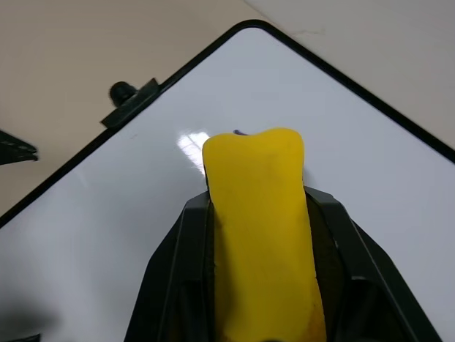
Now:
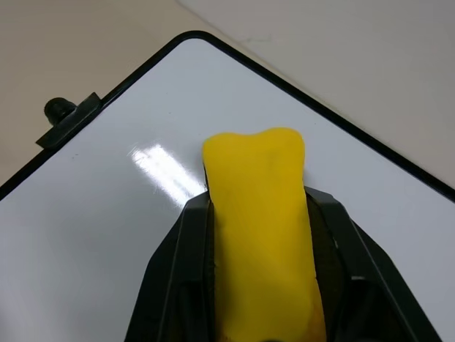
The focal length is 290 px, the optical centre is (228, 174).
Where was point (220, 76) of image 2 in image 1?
[275, 66]
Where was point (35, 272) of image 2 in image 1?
[94, 240]
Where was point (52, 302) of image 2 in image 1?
[107, 268]
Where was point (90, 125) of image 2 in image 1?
[148, 109]
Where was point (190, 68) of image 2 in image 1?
[246, 57]
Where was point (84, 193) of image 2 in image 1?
[139, 172]
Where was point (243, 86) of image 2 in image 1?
[298, 77]
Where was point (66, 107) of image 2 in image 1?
[128, 91]
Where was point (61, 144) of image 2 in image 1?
[121, 125]
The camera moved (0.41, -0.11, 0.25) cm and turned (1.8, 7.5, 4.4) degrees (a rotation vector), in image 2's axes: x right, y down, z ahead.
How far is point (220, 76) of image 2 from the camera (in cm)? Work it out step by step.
Match in image 1: (275, 66)
Lens distortion: small
Corrected for the turn = (275, 66) rotated by (-1.8, -7.5, -4.4) degrees = (229, 76)
Parallax in x = 229 − 220 = 9 px, too small to triangulate
Estimated depth ≈ 13.1 cm
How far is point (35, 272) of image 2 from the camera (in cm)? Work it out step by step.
Match in image 1: (94, 240)
Lens distortion: small
Corrected for the turn = (94, 240) rotated by (-1.8, -7.5, -4.4) degrees = (50, 267)
Parallax in x = 50 − 35 = 15 px
Pixels from centre = 50 − 228 = -178 px
Depth = (focal length × move right − pixels from centre × move ahead) / parallax = (290 × 0.41 − (-178) × 0.25) / 15 = (118.9 − (-44.5)) / 15 = 163.4 / 15 = 10.9 cm
